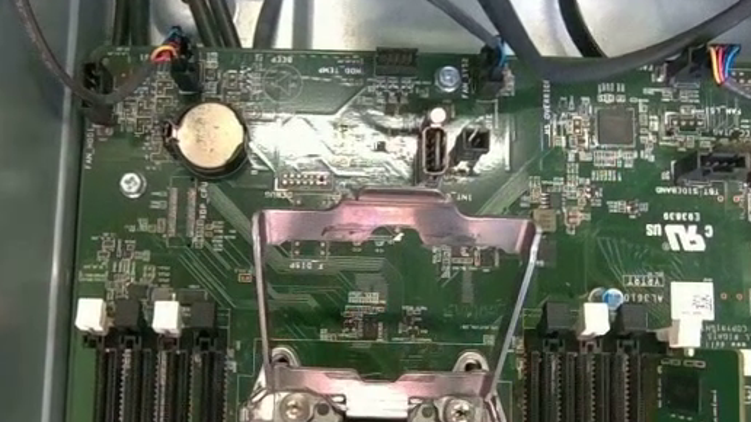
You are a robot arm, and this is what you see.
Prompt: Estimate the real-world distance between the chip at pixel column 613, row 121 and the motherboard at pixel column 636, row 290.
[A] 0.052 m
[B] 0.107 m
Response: A

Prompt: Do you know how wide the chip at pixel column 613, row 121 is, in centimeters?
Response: 1.1 cm.

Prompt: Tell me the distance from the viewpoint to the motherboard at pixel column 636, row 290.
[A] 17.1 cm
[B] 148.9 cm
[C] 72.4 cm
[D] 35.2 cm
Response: A

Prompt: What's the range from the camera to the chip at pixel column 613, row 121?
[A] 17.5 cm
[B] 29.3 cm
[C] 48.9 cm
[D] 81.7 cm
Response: A

